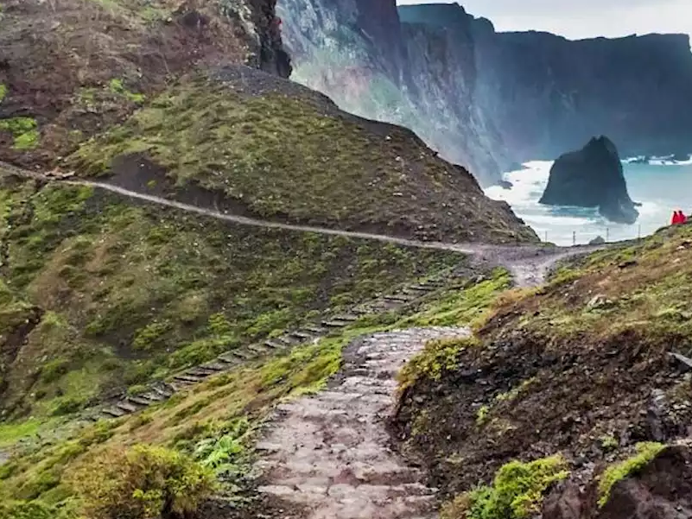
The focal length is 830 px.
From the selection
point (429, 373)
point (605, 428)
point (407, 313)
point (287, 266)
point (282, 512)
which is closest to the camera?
point (605, 428)

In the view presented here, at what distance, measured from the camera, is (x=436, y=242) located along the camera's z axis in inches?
1612

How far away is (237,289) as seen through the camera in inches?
1526

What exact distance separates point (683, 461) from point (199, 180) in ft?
147

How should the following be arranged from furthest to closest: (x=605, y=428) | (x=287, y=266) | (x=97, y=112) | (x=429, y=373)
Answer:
(x=97, y=112) → (x=287, y=266) → (x=429, y=373) → (x=605, y=428)

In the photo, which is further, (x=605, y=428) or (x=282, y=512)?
(x=282, y=512)

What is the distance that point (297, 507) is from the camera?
1138 centimetres

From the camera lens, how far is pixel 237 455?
13.7m

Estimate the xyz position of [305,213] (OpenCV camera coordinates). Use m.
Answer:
(-2.21, -2.51, 45.53)

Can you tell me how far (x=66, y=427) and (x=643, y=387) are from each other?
22488 mm

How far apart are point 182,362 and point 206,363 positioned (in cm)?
223

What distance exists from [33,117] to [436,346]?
51.8 meters

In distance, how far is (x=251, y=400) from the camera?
1890cm

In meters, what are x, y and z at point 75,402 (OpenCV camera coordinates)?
(-10.23, 5.43, 31.79)

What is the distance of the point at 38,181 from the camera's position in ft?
175

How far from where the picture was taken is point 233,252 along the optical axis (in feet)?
139

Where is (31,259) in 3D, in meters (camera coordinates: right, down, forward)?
(-16.63, 0.00, 44.52)

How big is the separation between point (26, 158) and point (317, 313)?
102ft

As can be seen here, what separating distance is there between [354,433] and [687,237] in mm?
10640

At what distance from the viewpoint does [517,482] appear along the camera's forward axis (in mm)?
9041

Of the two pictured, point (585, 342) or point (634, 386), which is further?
point (585, 342)

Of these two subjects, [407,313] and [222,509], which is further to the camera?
[407,313]

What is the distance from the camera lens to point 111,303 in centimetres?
3878
